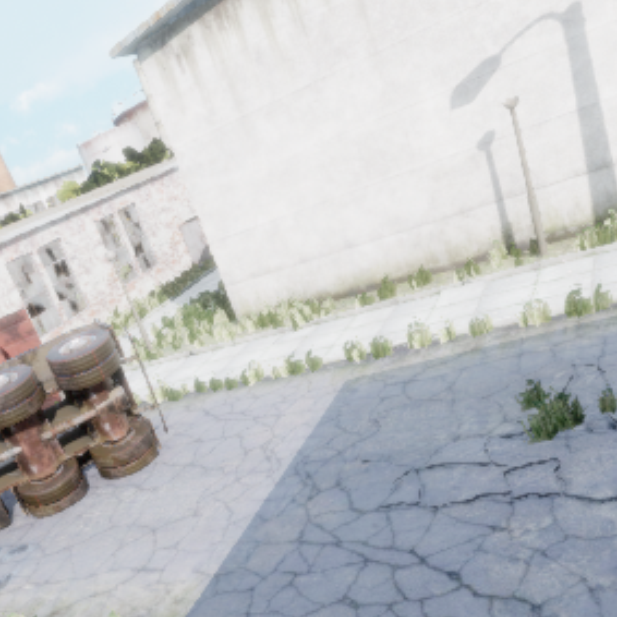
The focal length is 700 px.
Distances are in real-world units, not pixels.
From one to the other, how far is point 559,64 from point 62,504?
13.5 metres

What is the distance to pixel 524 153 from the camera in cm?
1689

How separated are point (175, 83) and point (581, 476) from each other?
15033mm

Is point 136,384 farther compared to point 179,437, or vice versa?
point 136,384

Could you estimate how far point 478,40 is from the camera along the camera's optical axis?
17.3 meters

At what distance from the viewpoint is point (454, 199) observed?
18.4 meters

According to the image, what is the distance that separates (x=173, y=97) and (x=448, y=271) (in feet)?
27.8

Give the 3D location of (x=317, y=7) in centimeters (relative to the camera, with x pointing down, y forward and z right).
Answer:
(-661, 1796, -6)

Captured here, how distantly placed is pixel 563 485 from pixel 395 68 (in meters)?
12.0

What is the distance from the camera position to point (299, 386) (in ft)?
47.3

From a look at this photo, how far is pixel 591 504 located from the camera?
25.9 feet

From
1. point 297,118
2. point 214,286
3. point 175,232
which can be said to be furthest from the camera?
point 175,232

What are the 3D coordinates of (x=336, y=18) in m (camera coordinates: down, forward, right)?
(-6.32, 17.92, 0.38)

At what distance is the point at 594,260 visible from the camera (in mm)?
15848

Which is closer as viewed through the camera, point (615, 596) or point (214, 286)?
point (615, 596)

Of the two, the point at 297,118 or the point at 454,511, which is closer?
the point at 454,511

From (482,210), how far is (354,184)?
3.08 meters

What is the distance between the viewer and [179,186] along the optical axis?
127 feet

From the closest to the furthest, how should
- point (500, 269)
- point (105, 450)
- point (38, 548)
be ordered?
point (38, 548) → point (105, 450) → point (500, 269)

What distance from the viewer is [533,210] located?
56.2 feet

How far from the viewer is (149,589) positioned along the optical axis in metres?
8.61

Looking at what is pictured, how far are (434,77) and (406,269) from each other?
4331mm

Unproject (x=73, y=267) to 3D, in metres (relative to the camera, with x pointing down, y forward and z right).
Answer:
(-1.79, 29.48, -10.12)
